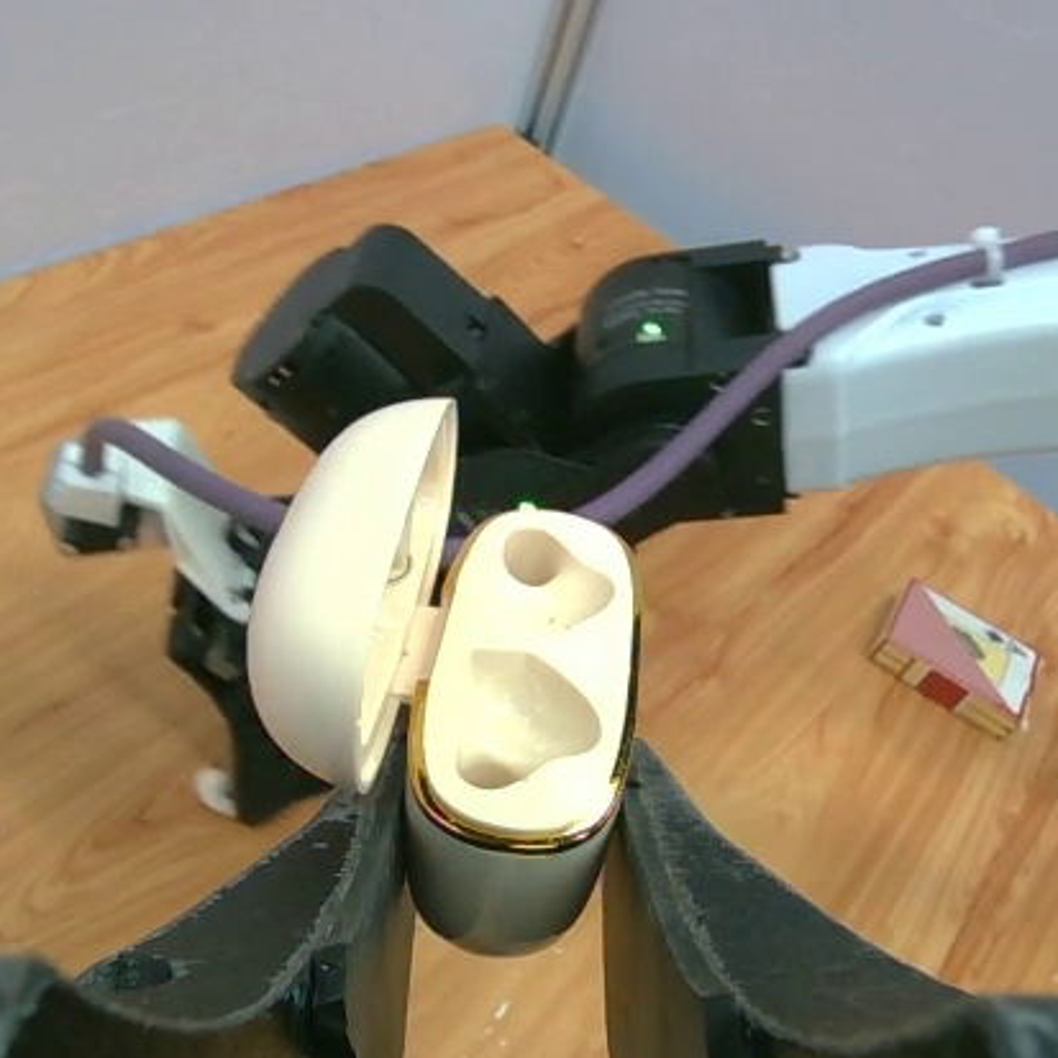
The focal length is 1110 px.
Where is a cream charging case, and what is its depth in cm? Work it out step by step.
Pixel: (508, 664)
Edges: (293, 500), (612, 819)
Apparent size = sqrt((612 - 293)^2 + (819 - 500)^2) = 451 px
Actual size: about 4.4 cm
Distance = focal length * actual size / apparent size = 1110 * 4.4 / 451 = 10.8 cm
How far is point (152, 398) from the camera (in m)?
0.62
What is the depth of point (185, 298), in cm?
68.5
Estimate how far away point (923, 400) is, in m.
0.32
